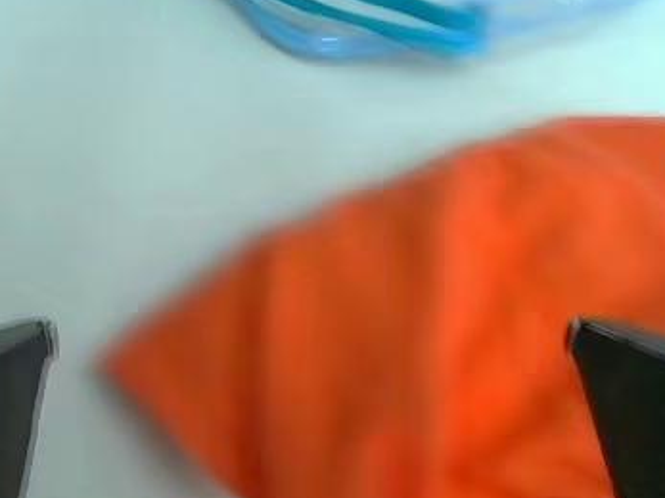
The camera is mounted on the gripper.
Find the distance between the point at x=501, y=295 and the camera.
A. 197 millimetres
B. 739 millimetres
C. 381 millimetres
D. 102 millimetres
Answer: A
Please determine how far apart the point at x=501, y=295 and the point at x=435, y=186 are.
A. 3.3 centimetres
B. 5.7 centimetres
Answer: A
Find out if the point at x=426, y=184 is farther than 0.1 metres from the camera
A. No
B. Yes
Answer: B
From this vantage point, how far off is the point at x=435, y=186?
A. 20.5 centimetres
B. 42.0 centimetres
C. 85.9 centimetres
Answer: A
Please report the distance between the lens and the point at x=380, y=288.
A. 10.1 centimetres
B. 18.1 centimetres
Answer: B
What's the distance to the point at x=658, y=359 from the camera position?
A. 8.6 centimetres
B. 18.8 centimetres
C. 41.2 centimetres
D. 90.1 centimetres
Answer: A
